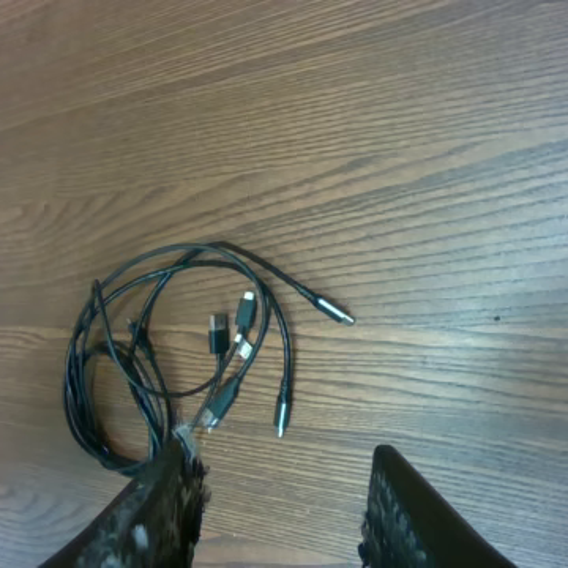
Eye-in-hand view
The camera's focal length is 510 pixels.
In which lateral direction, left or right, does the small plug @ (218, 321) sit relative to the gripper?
Left
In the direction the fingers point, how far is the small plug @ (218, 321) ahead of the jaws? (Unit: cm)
28.6 cm
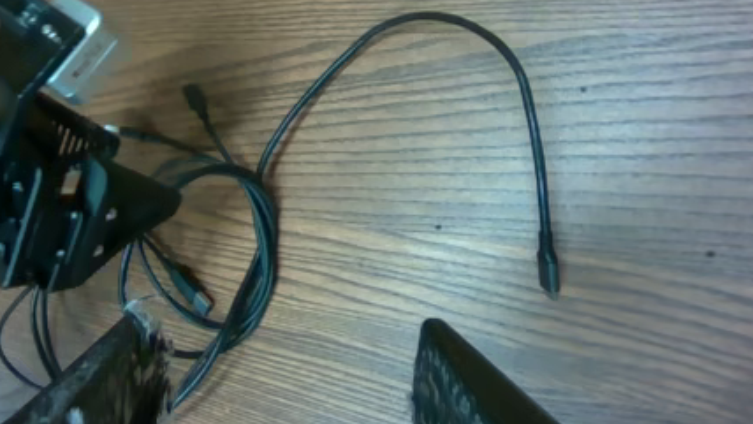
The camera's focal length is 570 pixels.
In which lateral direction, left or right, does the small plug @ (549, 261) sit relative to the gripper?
Right
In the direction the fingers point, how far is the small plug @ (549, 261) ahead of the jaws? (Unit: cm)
17.9 cm
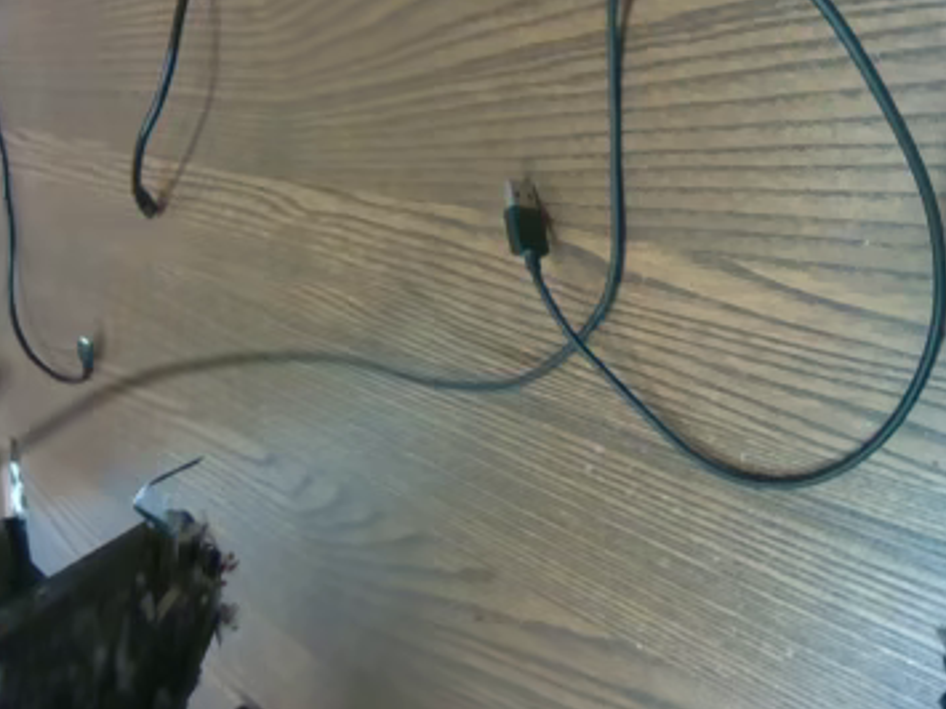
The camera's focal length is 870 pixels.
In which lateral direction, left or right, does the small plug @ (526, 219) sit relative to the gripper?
Left
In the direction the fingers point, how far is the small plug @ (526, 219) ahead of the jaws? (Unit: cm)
23.2 cm
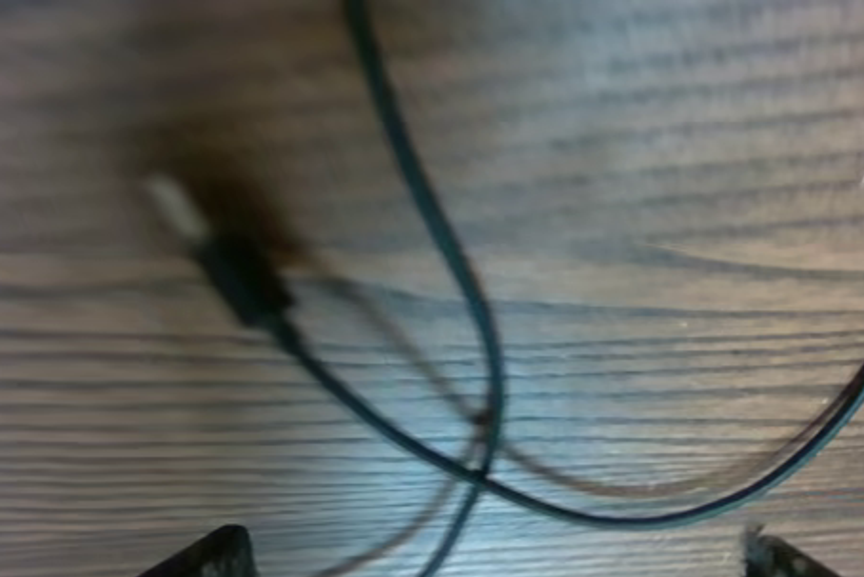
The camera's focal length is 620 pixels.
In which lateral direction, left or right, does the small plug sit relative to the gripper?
Left
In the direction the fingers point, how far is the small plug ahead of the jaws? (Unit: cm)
5.0 cm
